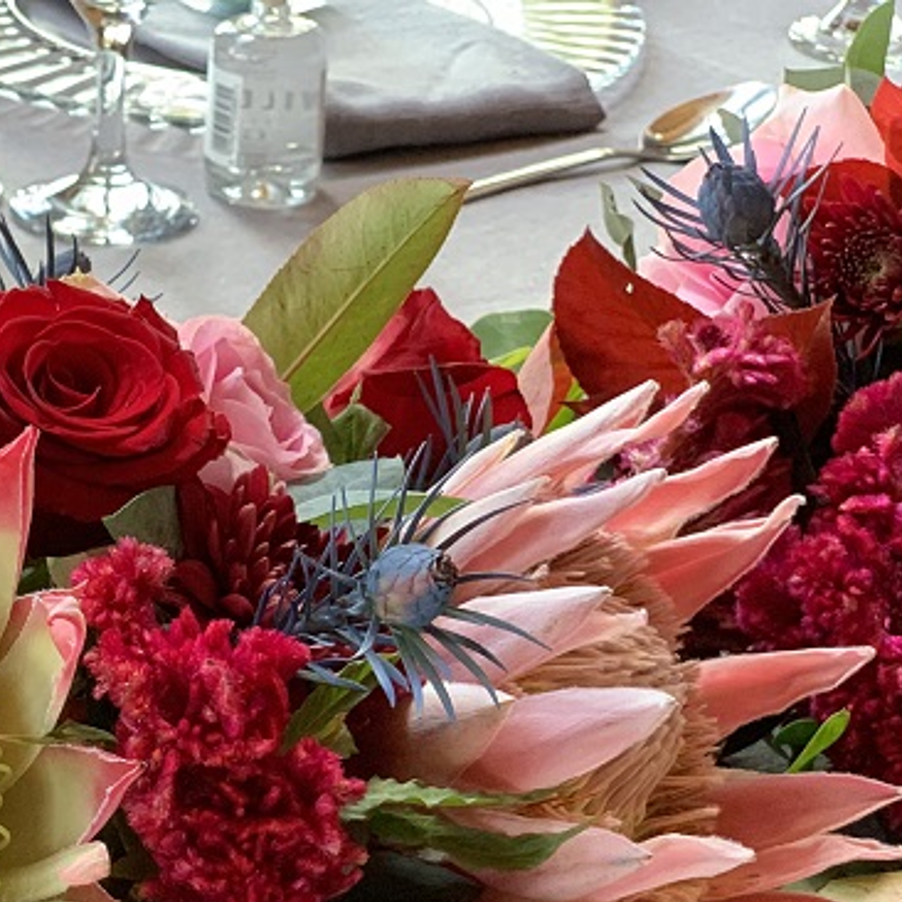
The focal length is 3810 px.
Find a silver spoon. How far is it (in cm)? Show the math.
Location: (651, 139)
Edge pixels: (467, 198), (775, 97)
Size in the image = √((775 − 467)² + (198 − 97)²) = 324 px
Actual size ≈ 12.5 cm
Distance from the camera = focal length × actual size ÷ size in the image = 3810 × 12.5 ÷ 324 = 147.0 cm
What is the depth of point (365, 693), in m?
0.883
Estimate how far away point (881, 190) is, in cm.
105.3
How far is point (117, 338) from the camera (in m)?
0.919
